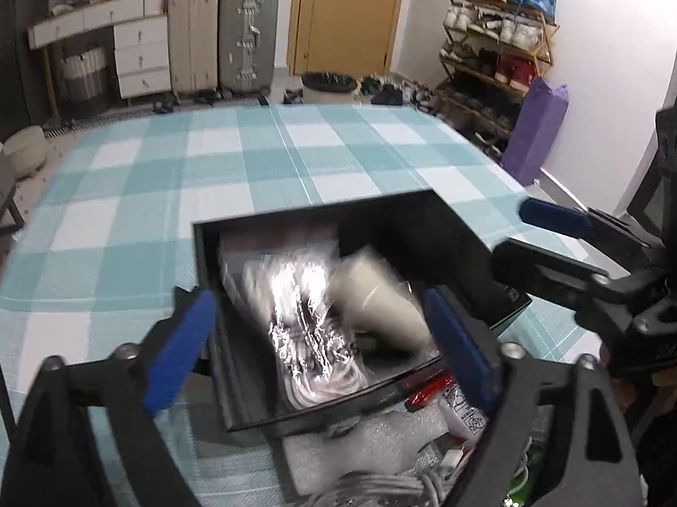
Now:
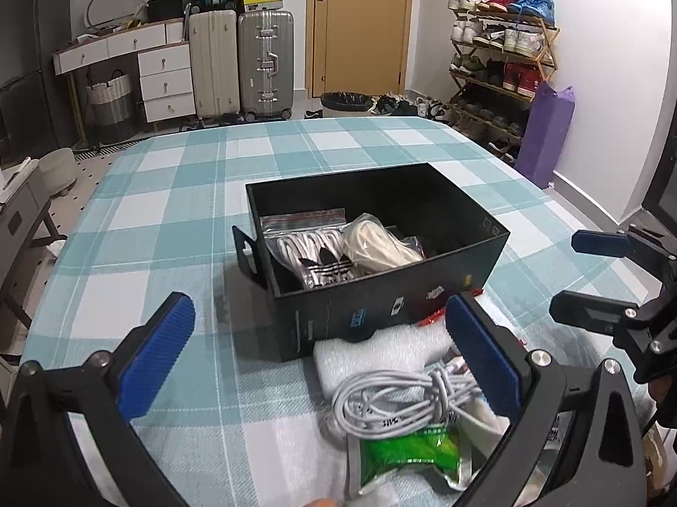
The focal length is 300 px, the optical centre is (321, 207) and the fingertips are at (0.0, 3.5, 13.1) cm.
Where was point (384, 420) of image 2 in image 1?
out of view
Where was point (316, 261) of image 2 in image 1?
[294, 318]
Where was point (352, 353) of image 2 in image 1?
[330, 452]
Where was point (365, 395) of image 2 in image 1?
[346, 502]
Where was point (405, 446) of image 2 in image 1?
out of view
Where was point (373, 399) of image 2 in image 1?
out of view
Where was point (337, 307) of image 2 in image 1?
[313, 412]
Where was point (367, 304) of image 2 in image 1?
[350, 404]
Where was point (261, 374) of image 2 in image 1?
[223, 460]
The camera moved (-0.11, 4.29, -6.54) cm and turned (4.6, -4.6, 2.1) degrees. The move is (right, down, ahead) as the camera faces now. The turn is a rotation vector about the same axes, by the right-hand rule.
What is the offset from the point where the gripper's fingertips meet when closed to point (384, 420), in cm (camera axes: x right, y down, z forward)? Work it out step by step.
Match in image 1: out of view, so can't triangulate
Estimated depth: about 13.1 cm
Right of the camera: about 3.4 cm
Down from the camera: about 11.7 cm
Offset = (right, down, depth) - fingertips = (3.4, 11.7, 13.1) - (0.0, 3.5, 13.1) = (3.4, 8.2, 0.0) cm
Would the fingertips close on that exact spot? no
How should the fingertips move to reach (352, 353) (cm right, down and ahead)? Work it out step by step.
Match in image 1: (330, 452)
Lens distortion: too large to triangulate
Estimated depth: about 17.1 cm
Right of the camera: about 1.9 cm
Down from the camera: about 9.1 cm
Offset = (right, down, depth) - fingertips = (1.9, 9.1, 17.1) - (0.0, 3.5, 13.1) = (1.9, 5.6, 4.0) cm
Would the fingertips close on that exact spot? no
